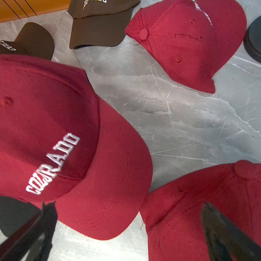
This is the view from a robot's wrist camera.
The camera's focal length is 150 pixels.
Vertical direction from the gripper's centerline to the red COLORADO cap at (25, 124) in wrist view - up
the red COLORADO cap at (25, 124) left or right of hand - left
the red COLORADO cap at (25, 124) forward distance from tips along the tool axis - 0.06 m
